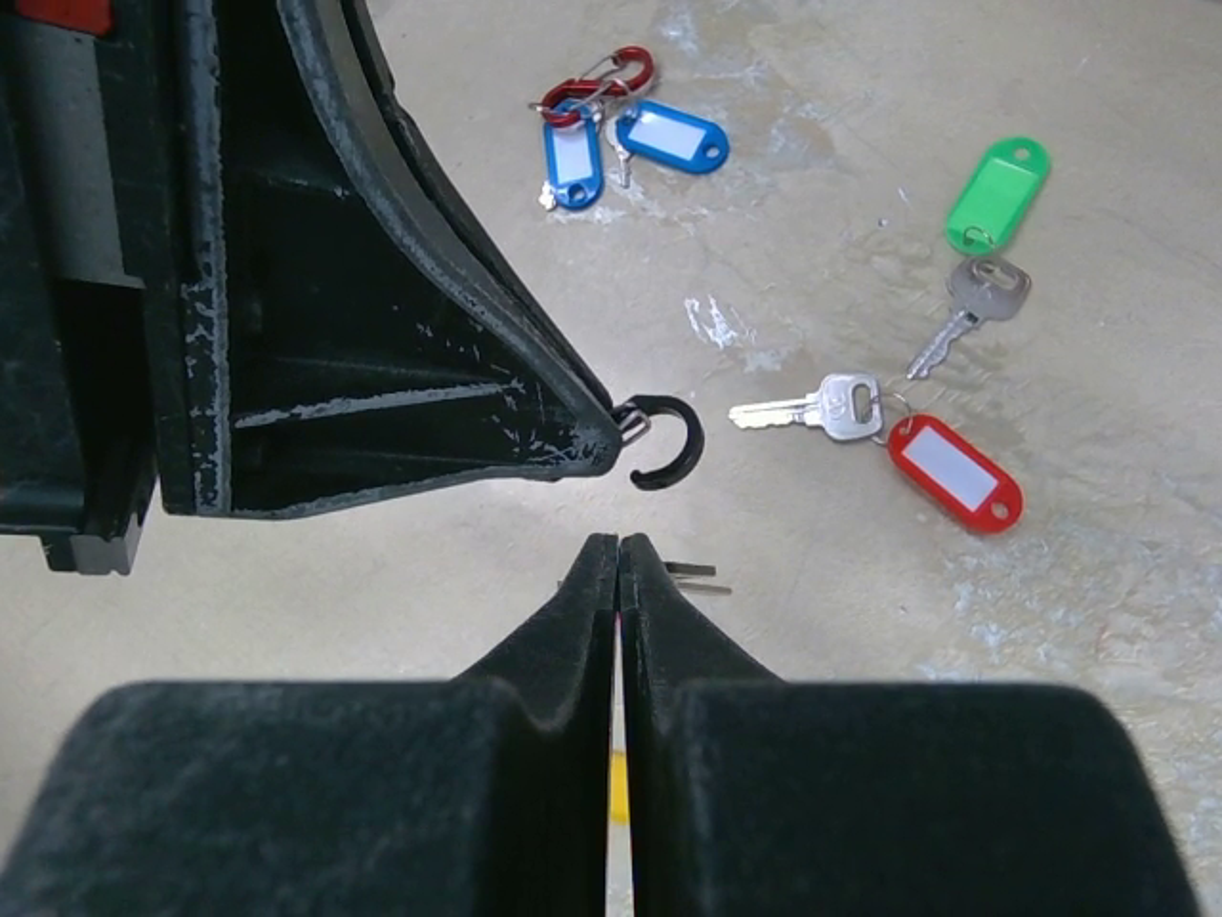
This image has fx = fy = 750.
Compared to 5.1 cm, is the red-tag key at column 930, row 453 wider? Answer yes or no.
No

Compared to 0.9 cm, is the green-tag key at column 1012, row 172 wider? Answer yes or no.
Yes

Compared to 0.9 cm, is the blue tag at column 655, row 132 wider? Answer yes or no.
Yes

